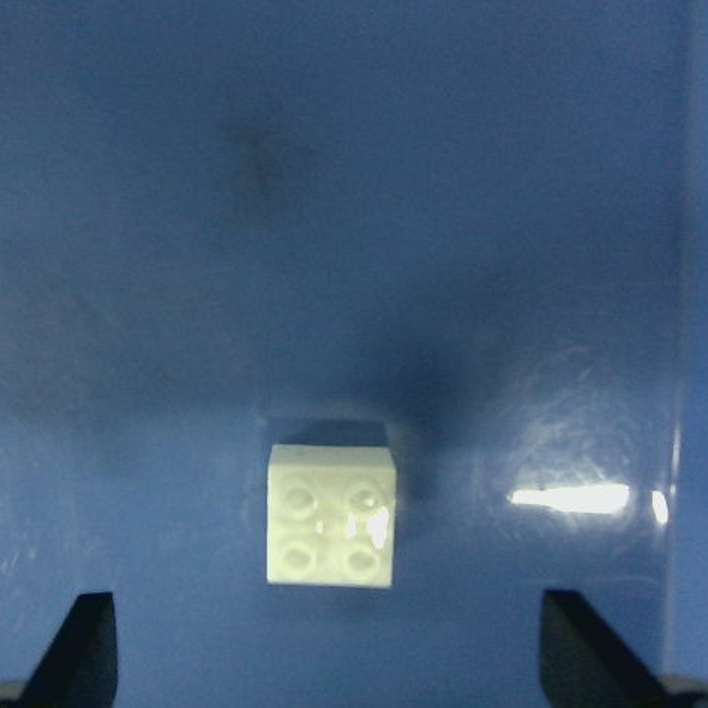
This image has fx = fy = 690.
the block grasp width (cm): 3.4
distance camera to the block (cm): 19.1
